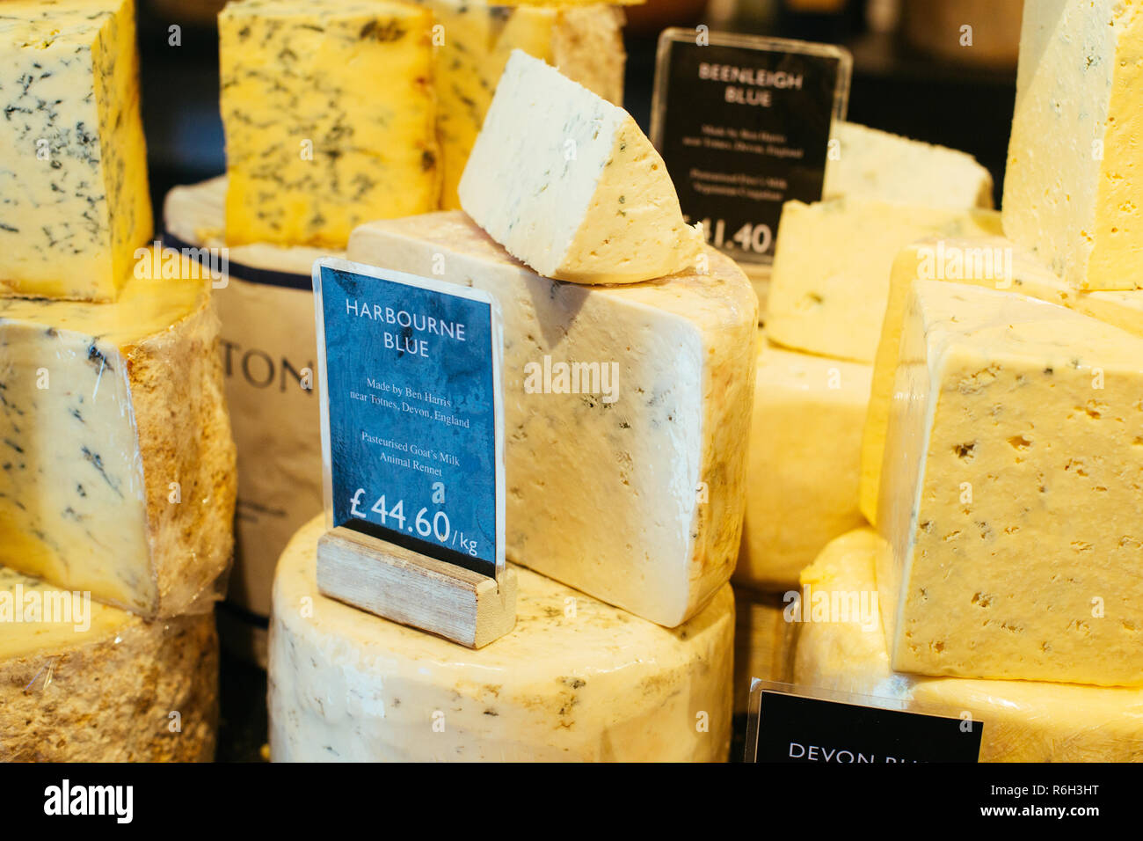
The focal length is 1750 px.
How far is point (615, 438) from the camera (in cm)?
69.9
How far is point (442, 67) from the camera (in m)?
0.896
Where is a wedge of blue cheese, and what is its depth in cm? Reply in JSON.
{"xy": [574, 183], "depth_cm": 67.9}
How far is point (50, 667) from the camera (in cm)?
73.2
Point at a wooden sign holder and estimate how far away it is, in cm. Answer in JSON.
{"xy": [416, 587], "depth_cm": 68.6}
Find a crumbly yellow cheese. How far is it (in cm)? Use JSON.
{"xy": [492, 685], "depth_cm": 67.4}
